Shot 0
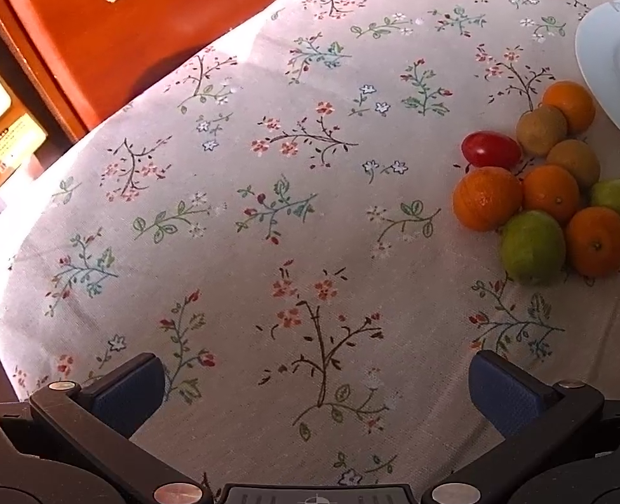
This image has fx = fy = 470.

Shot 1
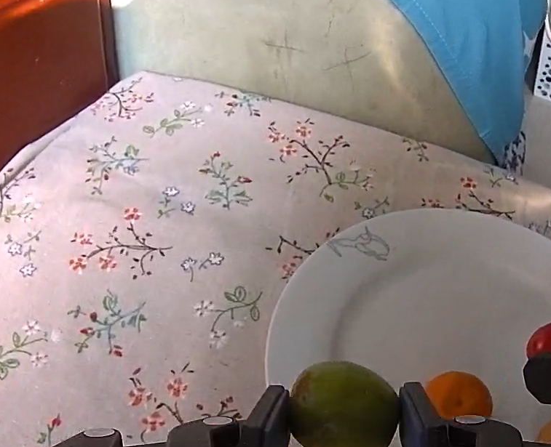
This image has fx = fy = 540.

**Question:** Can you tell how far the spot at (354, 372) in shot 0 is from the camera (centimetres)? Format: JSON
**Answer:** {"value_cm": 18.8}

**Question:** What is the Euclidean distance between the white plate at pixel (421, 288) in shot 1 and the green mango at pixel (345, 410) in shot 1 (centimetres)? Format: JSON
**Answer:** {"value_cm": 15.8}

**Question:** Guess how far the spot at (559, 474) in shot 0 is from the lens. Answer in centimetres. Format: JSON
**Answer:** {"value_cm": 6.0}

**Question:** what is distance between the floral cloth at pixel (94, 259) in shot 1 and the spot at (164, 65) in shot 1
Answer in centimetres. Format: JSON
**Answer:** {"value_cm": 19.8}

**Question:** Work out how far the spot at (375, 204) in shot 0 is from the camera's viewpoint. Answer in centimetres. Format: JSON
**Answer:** {"value_cm": 23.1}

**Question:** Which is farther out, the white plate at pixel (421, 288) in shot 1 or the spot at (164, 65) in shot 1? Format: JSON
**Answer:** {"value": "spot at (164, 65) in shot 1"}

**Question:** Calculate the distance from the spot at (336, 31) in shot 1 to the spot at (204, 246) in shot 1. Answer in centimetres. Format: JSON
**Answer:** {"value_cm": 17.0}

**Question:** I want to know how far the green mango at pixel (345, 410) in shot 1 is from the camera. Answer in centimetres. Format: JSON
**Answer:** {"value_cm": 13.2}

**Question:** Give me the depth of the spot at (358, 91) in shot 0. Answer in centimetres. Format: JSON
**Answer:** {"value_cm": 27.4}

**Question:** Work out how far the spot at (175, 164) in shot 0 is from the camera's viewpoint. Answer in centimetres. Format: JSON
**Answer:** {"value_cm": 26.8}

